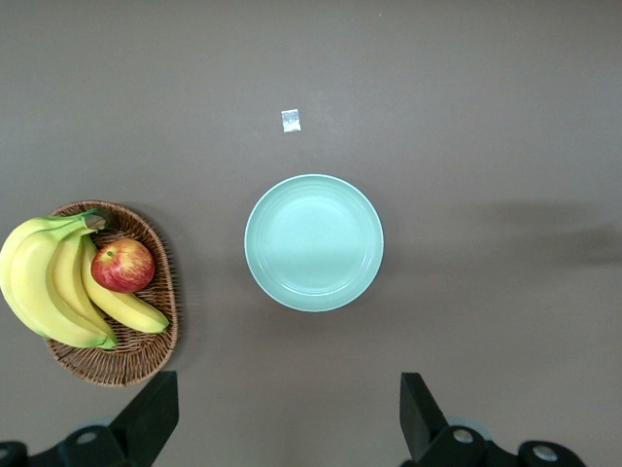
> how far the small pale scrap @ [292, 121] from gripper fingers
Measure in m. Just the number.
0.433
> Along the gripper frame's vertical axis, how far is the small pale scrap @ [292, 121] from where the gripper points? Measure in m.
up by 0.194
